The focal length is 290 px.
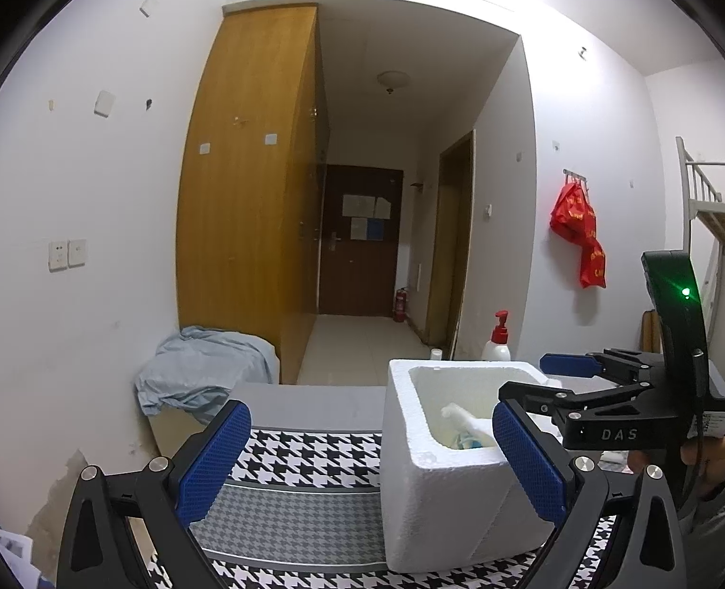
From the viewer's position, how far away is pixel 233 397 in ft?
1.59

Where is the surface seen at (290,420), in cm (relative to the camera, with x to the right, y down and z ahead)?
(-11.9, 20.5, 43.9)

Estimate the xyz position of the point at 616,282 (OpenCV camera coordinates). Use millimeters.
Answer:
(1703, -125, 1411)

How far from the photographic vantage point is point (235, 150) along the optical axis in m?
1.23

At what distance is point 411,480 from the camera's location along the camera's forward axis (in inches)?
6.07

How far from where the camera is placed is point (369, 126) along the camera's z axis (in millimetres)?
3435

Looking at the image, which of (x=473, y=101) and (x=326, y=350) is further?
(x=326, y=350)

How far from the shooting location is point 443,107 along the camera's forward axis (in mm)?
2538

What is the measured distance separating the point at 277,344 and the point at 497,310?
4.272 feet

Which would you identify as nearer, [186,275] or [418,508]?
[418,508]

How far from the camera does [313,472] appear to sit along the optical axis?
1.059ft

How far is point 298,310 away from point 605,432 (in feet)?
6.80

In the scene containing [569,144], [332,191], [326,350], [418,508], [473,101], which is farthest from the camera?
[332,191]

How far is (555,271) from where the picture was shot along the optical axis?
135.6 centimetres

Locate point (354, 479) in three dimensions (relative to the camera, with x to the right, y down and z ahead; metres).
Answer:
(-0.011, 0.233, 0.317)

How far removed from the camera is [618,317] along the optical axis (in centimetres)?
146.1

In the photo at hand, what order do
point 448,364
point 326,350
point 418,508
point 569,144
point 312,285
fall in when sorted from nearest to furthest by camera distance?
point 418,508 < point 448,364 < point 569,144 < point 326,350 < point 312,285

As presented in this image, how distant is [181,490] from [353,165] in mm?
4049

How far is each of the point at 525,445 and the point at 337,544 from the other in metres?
0.26

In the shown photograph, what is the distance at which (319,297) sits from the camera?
13.004 feet

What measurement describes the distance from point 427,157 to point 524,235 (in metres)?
2.25

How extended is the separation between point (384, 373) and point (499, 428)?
90.78 inches

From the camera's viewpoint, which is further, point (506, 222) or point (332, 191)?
point (332, 191)
